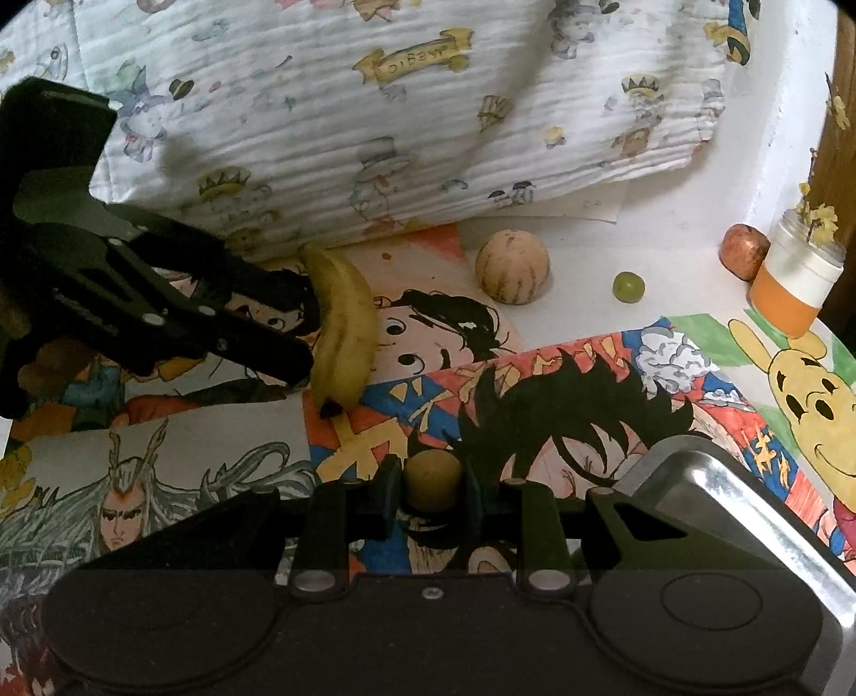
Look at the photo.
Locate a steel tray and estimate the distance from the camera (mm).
(711, 482), 168 millimeters
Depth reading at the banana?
189 millimeters
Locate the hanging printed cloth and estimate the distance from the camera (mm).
(375, 123), 211 millimeters
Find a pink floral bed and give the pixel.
I can't spot any pink floral bed.
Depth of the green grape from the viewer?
278 millimeters
